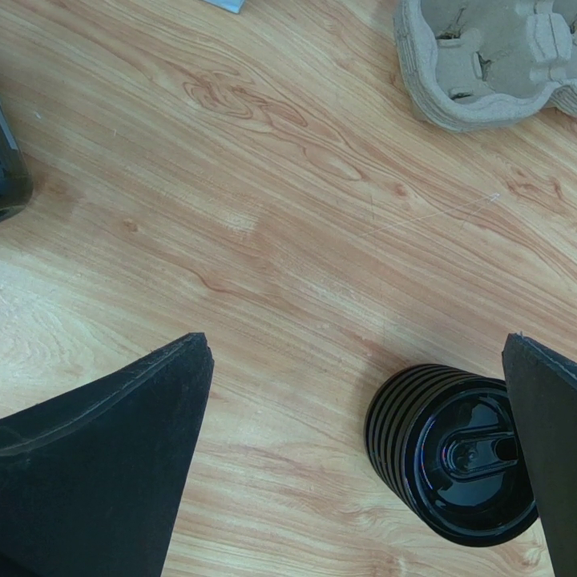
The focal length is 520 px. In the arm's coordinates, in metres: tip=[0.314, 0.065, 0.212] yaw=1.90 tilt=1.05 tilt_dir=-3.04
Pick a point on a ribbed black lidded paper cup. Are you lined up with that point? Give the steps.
Ribbed black lidded paper cup: pixel (462, 463)
Spot straight below the gripper: (253, 349)
Gap right in the picture ≈ 0.107 m
Gap up in the picture ≈ -0.065 m
Picture right, in the arm's axes = (cos(yaw), sin(yaw)) = (cos(1.90), sin(1.90)) = (-0.323, 0.946)
Picture up, in the arm's axes = (-sin(yaw), cos(yaw)) = (-0.946, -0.323)
Move = gap right × picture right + gap up × picture up = 0.107 × (-0.323, 0.946) + (-0.065) × (-0.946, -0.323) = (0.027, 0.122) m
Target = tip + move = (0.314, 0.065) + (0.027, 0.122) = (0.341, 0.187) m
Length of the move = √(0.027² + 0.122²) = 0.125 m
Lined up (within 0.02 m)? 0.125 ≥ 0.02, so no
